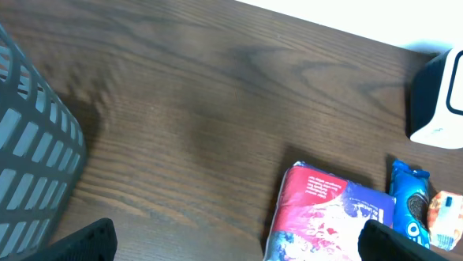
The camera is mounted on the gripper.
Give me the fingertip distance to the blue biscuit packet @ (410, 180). 335 millimetres
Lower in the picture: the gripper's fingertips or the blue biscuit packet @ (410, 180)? the gripper's fingertips
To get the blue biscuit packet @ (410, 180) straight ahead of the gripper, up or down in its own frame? down
